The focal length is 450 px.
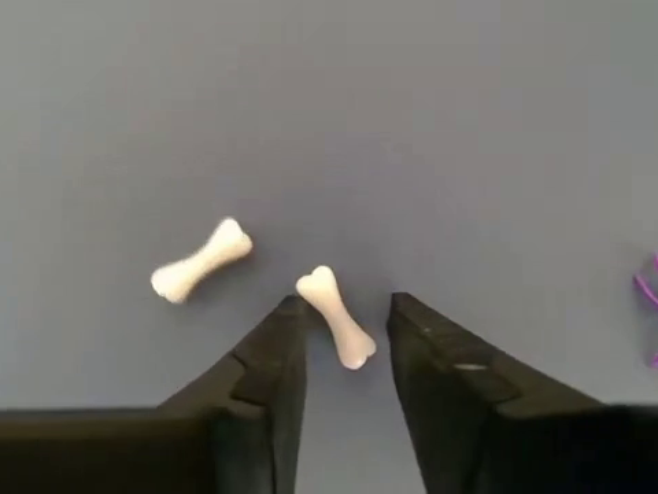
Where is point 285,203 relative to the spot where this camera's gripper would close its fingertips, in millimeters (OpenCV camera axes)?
(-14, -29, -4)

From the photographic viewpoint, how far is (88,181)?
4.03 inches

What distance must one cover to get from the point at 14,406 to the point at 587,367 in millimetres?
141

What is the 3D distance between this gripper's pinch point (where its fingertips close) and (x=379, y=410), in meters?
0.02

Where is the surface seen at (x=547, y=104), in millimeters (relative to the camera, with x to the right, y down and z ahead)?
(52, -34, 109)

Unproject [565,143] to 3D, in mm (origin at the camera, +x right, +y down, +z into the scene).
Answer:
(56, -25, 110)

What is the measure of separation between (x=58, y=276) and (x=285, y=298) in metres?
0.06

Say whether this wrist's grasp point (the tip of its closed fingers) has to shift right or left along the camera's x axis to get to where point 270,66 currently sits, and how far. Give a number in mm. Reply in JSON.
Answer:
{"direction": "left", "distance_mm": 17}

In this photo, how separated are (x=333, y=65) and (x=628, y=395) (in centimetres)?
10.8

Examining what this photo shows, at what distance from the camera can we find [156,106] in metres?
0.10

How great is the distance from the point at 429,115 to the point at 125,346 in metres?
0.09

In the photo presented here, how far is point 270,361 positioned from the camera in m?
0.07

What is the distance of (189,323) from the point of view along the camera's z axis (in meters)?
0.11

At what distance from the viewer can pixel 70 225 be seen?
103 millimetres

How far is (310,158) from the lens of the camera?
0.347 ft

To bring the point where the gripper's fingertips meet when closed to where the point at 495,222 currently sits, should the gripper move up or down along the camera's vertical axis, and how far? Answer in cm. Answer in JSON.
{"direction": "up", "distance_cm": 2.5}

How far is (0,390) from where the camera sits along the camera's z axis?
0.10m

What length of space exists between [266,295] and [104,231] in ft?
0.14

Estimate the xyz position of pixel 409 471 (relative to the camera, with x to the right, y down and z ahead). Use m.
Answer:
(0.020, 0.056, 0.112)

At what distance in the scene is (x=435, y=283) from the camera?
0.11 meters

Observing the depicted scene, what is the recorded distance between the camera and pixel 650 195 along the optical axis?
0.367 feet

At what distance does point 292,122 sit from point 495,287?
0.06m
